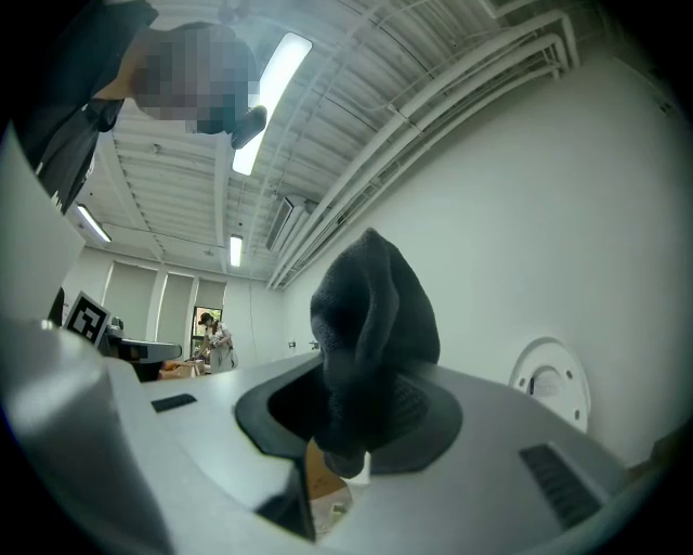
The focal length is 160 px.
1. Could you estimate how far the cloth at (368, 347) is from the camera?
0.08 m
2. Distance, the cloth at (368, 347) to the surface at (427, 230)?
1.28 m
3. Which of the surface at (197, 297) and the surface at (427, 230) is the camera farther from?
The surface at (197, 297)
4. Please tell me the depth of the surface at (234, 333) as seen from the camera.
3.31 m
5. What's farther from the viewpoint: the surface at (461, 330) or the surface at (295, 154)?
The surface at (295, 154)
